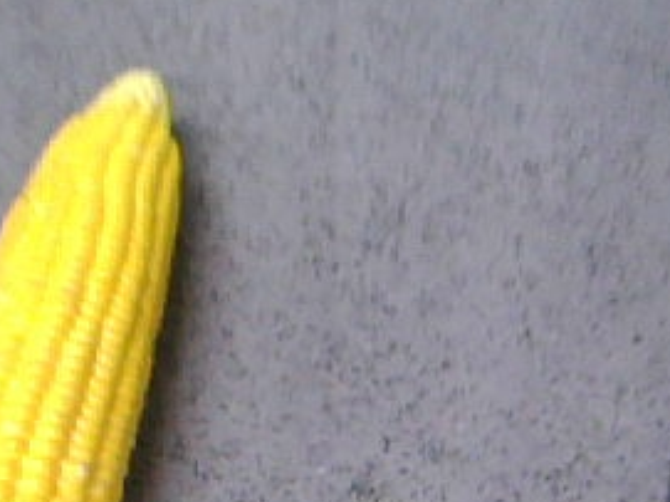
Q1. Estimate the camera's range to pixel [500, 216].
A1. 38.0 centimeters

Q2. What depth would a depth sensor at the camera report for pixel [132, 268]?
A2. 31.1 centimeters

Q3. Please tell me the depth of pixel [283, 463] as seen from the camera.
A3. 31.6 centimeters

